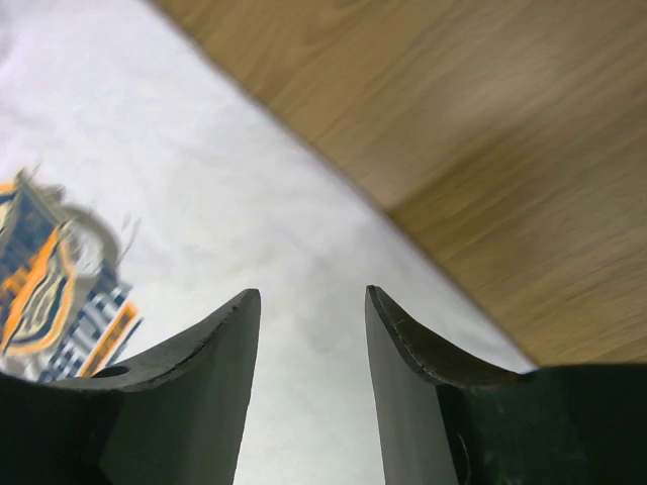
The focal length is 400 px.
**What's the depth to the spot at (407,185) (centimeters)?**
18.8 centimeters

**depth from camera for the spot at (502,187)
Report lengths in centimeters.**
17.2 centimeters

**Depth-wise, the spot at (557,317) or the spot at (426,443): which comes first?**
the spot at (426,443)

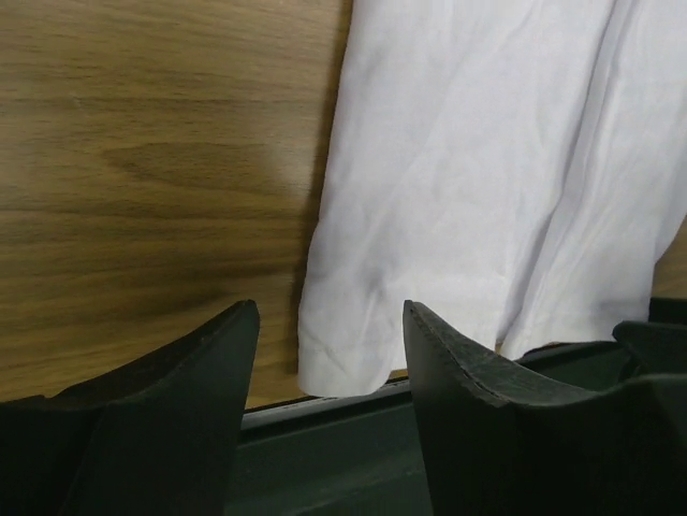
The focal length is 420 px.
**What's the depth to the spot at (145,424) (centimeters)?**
6.7 centimeters

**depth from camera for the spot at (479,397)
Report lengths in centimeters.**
6.8 centimeters

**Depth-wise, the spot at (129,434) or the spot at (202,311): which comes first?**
the spot at (129,434)

